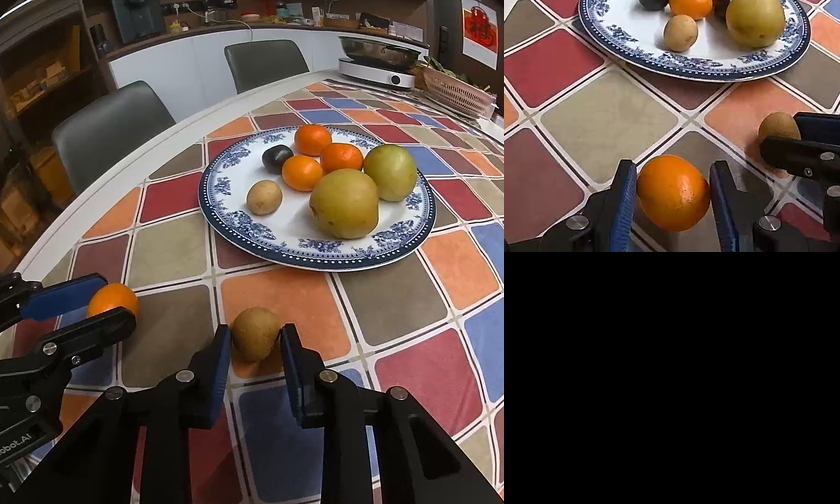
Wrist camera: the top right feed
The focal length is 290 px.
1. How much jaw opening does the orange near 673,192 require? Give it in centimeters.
~3.4 centimeters.
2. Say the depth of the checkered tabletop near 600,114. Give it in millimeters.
~187 millimeters.
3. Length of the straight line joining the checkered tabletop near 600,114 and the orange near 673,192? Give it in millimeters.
~92 millimeters.
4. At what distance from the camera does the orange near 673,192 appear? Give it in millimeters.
~113 millimeters.
